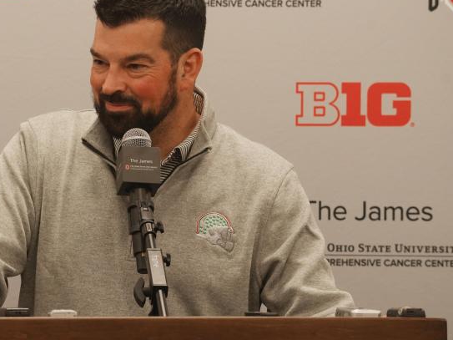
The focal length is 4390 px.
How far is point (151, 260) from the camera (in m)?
6.70
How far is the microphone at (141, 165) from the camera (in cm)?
679.0
